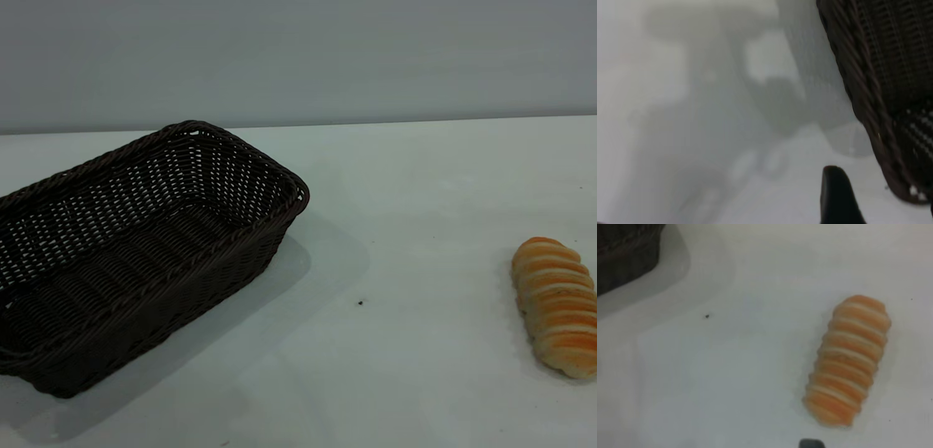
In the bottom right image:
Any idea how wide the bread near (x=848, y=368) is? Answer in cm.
about 6.2 cm
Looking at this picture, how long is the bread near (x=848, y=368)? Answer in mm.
about 147 mm
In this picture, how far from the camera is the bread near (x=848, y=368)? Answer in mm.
about 389 mm
